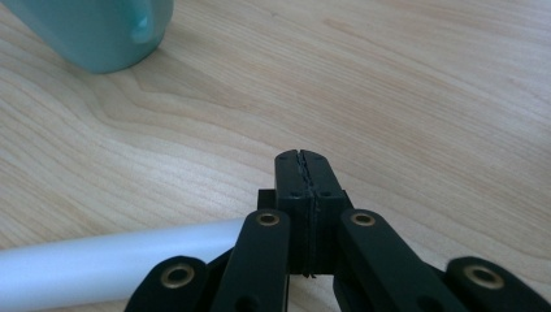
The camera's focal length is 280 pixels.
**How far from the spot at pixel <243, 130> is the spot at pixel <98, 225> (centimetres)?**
8.4 cm

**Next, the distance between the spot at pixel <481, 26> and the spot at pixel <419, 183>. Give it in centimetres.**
12.9 cm

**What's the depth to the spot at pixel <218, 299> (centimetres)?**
4.7 cm

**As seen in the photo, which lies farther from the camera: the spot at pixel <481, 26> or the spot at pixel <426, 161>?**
the spot at pixel <481, 26>

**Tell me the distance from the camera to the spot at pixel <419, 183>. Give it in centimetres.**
13.6 cm

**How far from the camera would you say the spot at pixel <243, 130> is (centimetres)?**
15.4 cm

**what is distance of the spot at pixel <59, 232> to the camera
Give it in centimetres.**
13.2 cm

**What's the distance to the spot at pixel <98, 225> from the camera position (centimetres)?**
13.2 cm

